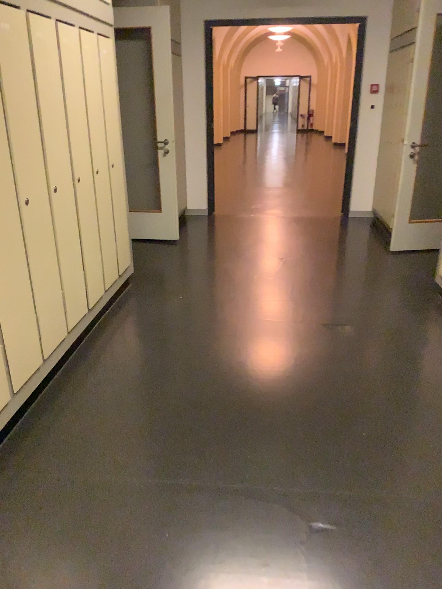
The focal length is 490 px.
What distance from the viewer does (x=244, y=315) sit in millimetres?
3359

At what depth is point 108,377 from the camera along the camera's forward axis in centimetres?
263

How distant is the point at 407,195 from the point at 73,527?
3.96 m

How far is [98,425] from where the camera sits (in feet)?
7.34

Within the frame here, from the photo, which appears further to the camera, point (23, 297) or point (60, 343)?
point (60, 343)

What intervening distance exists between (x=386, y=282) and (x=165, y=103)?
2.63 m

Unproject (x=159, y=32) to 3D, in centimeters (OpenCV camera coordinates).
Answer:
(-56, -234, 445)

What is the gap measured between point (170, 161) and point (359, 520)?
391cm

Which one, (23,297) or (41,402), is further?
(41,402)

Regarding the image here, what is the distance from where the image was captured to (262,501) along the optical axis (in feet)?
5.98

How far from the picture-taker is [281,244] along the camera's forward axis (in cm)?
495

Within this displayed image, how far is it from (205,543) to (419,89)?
4.02 m

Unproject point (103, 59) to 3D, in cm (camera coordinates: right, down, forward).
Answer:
(-72, -142, 304)

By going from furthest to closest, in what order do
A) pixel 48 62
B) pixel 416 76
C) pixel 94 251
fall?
pixel 416 76, pixel 94 251, pixel 48 62

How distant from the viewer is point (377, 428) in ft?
7.27

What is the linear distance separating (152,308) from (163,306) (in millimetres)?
87

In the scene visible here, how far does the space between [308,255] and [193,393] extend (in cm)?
247

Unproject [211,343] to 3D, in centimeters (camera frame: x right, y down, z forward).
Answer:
(-5, 34, 299)

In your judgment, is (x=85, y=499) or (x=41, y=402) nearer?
(x=85, y=499)

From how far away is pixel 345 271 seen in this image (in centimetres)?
416

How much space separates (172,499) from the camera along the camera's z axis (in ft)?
6.00

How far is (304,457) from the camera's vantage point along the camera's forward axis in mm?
2041

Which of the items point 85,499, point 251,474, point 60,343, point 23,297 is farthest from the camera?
point 60,343
